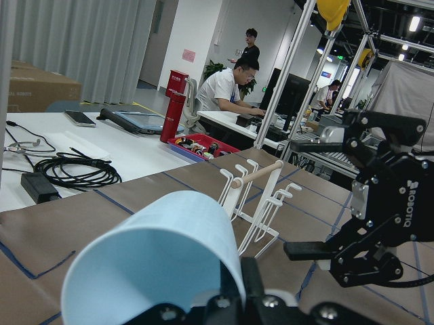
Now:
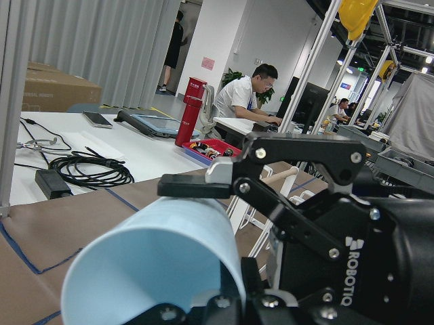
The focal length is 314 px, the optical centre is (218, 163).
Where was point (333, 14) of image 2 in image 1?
[312, 6]
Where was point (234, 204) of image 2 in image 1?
[222, 200]
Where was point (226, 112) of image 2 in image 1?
[209, 105]
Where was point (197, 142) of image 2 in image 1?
[182, 137]
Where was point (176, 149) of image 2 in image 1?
[162, 145]
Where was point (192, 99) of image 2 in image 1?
[176, 95]
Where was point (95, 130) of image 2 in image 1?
[79, 129]
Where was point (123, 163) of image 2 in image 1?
[110, 162]
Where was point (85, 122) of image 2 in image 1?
[67, 122]
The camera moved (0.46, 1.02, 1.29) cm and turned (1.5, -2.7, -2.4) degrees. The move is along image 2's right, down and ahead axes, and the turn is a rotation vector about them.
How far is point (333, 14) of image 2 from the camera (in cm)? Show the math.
Same point in image 1: (312, 6)
Lens distortion: small
With the camera's turn undone = (312, 6) rotated by (-1.5, 2.7, 2.4) degrees = (333, 18)
Disparity in y = 18 − 14 = 4 px, too small to triangulate
Depth by eye ≈ 120.4 cm
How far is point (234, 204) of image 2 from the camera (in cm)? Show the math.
Same point in image 1: (222, 200)
Lens distortion: small
With the camera's turn undone = (222, 200) rotated by (-1.5, 2.7, 2.4) degrees = (235, 209)
Disparity in y = 209 − 204 = 5 px, too small to triangulate
Depth by eye ≈ 56.4 cm
